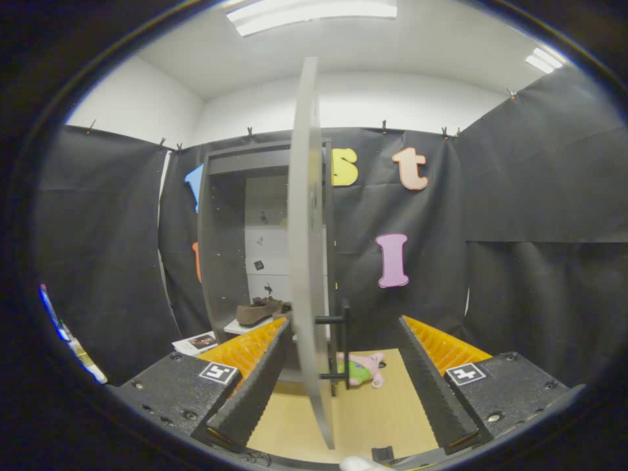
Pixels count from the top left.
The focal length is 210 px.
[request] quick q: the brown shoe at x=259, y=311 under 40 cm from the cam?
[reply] No.
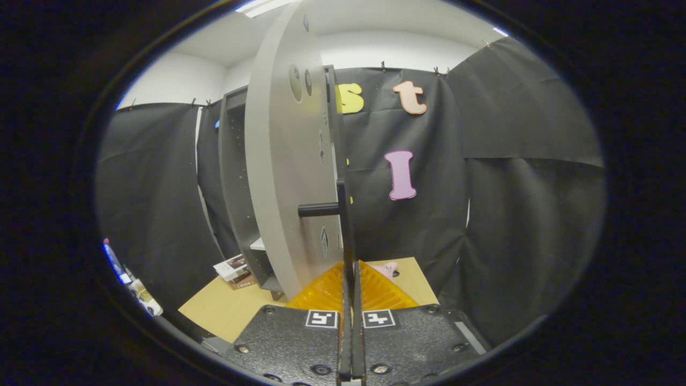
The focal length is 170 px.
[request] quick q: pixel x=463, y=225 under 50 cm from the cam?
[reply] No.
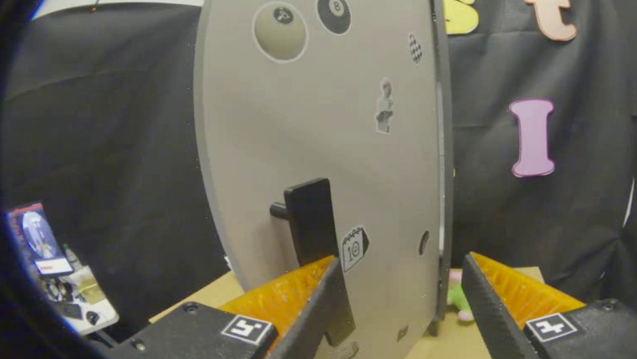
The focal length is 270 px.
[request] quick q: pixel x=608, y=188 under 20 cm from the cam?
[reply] No.
